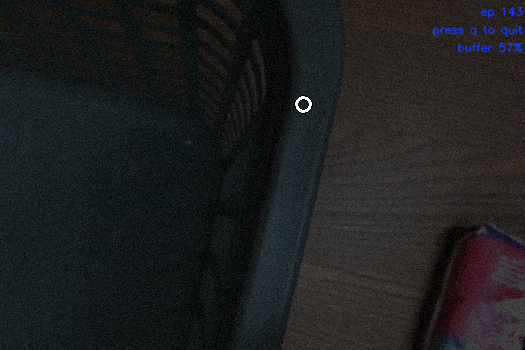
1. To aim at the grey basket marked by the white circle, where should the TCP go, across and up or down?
right: 1.8 cm, then up: 1.9 cm
